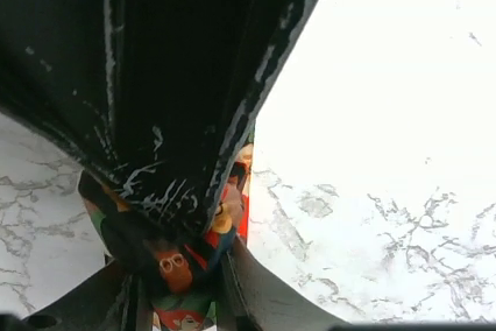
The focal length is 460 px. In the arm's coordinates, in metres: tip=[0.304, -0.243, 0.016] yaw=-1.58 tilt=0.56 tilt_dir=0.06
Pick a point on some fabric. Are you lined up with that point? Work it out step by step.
Fabric: pixel (177, 265)
Where the gripper would land: (185, 233)
Offset right in the picture ≈ 0.000 m
Offset up in the picture ≈ 0.008 m (as if seen from straight overhead; perspective puts the point's pixel below the landing spot)
Picture right, in the arm's axes = (cos(yaw), sin(yaw)) = (cos(-1.58), sin(-1.58)) = (-0.009, -1.000)
Picture up, in the arm's axes = (-sin(yaw), cos(yaw)) = (1.000, -0.009)
Move = offset right × picture right + offset up × picture up = 0.000 × (-0.009, -1.000) + 0.008 × (1.000, -0.009) = (0.008, 0.000) m
Goal = tip + move = (0.304, -0.243) + (0.008, 0.000) = (0.312, -0.243) m
Distance to move = √(0.008² + 0.000²) = 0.008 m
Lined up (within 0.02 m)? 0.008 < 0.02, so yes
